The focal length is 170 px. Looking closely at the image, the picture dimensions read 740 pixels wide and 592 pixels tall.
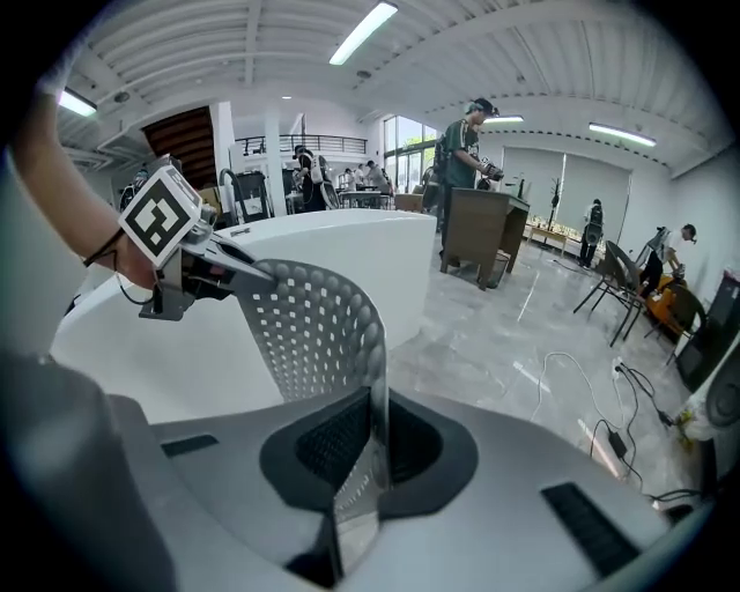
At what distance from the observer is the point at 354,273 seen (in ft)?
1.643

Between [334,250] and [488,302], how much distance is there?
1.186 meters

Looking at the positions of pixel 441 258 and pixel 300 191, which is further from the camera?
pixel 300 191

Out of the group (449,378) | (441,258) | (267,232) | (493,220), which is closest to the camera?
(449,378)

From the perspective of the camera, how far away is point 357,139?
4.995 m

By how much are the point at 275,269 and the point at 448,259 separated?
1562 millimetres

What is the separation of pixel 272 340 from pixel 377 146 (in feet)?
24.548

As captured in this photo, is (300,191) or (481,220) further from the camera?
(300,191)

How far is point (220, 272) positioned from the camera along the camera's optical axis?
0.163m

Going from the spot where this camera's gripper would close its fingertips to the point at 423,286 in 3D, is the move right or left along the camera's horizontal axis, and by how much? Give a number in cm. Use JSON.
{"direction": "right", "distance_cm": 22.5}

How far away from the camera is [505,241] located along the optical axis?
5.015ft

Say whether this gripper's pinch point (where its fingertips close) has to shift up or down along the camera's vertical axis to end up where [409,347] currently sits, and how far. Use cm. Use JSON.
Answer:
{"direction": "down", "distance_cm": 16.6}

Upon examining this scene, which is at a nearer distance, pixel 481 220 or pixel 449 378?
pixel 449 378

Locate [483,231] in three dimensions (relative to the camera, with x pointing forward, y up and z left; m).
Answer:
(1.128, 0.526, -0.823)

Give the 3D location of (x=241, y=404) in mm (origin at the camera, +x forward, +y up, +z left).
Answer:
(460, -346, 450)

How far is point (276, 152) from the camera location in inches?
81.22

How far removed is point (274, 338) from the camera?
0.240m

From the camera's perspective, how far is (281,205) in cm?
249.4

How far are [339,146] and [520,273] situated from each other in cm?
684.3

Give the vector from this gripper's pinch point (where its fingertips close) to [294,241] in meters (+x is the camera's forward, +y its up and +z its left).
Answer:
(0.258, 0.192, 0.173)

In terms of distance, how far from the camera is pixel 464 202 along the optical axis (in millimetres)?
1164

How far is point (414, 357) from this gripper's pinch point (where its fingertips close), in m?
0.717

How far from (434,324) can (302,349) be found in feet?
2.806

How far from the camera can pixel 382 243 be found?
1.664 ft

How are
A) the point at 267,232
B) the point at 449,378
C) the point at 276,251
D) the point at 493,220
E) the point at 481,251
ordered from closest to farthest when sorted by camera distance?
the point at 276,251
the point at 449,378
the point at 267,232
the point at 493,220
the point at 481,251

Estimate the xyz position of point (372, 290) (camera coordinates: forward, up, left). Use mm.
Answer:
(576, 38, 2)

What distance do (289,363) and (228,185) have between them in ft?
12.319
